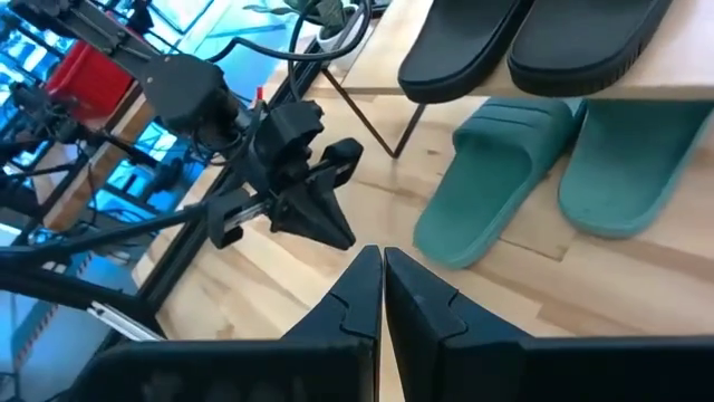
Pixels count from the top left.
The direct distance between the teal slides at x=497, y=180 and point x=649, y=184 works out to 13.0 cm.
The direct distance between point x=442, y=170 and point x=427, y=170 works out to 2.1 cm.
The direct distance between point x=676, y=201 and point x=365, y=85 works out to 31.0 cm.
